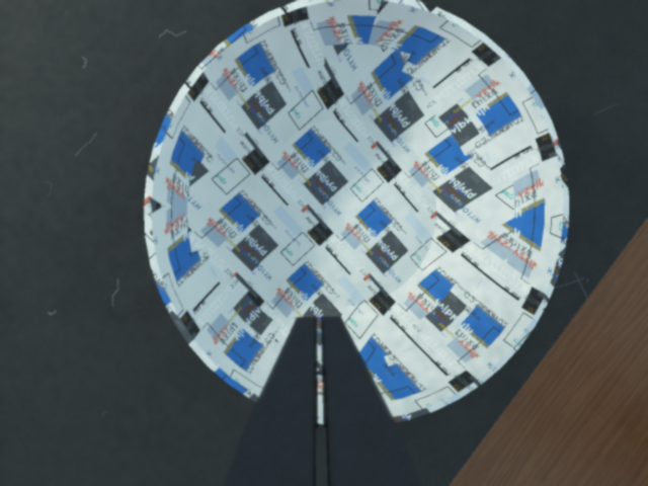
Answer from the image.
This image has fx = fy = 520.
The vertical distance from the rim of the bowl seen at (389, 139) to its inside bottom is 5cm.
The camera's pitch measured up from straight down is 9°.
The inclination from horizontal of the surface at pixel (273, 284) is 41°.
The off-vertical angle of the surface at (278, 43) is 32°.
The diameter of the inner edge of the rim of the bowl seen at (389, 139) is 19cm.
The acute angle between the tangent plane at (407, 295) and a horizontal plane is 41°.
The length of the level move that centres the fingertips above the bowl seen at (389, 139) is 5cm.
